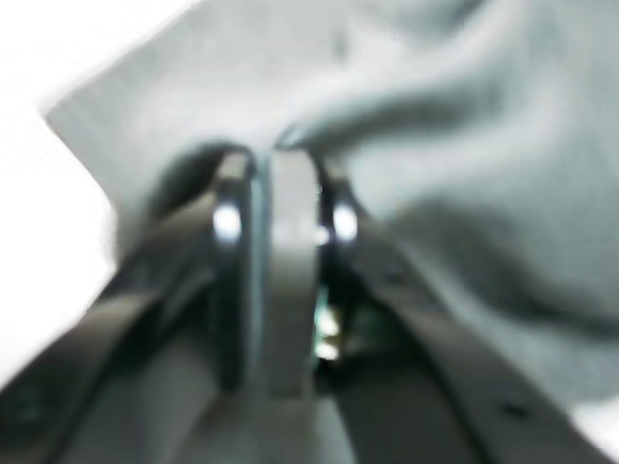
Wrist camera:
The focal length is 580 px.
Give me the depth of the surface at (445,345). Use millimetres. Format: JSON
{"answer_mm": 74}
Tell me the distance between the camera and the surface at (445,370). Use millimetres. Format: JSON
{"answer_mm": 69}
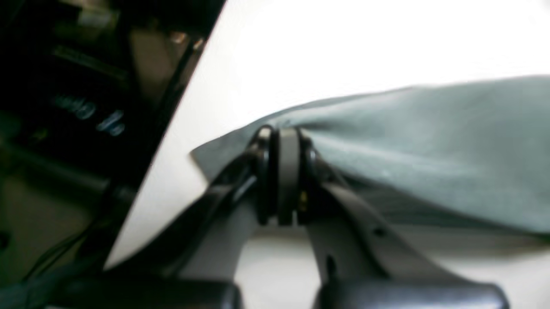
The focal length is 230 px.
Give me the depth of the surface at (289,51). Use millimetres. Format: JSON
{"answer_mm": 320}
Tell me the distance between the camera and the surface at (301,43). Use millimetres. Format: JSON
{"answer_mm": 323}
